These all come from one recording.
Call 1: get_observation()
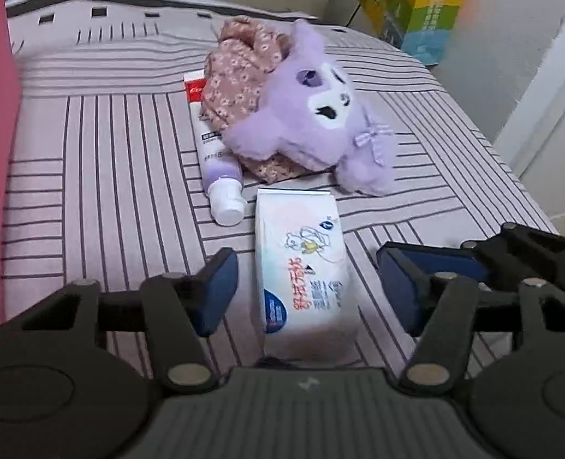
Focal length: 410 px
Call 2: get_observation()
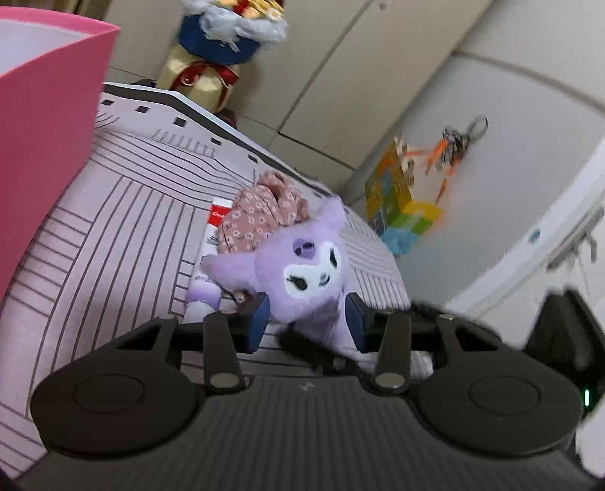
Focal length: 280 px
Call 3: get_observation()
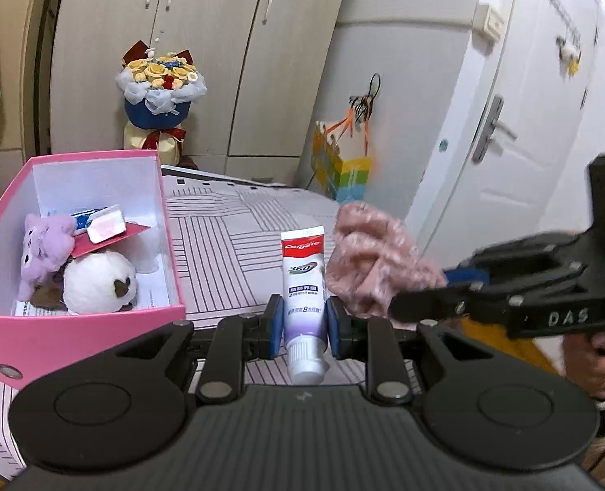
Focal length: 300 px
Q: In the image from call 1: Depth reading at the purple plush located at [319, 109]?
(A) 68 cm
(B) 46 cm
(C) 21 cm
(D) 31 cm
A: C
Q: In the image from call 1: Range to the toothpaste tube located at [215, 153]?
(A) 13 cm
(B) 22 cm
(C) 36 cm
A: B
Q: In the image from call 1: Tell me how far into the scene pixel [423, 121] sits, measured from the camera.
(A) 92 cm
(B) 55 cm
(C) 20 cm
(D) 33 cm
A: D
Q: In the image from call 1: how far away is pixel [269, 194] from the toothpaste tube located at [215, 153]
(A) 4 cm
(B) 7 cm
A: A
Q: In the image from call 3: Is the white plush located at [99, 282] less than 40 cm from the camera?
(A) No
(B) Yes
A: B
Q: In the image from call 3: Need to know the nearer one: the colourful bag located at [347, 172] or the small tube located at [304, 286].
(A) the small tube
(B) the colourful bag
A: A
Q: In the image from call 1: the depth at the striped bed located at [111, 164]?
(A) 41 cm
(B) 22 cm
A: B
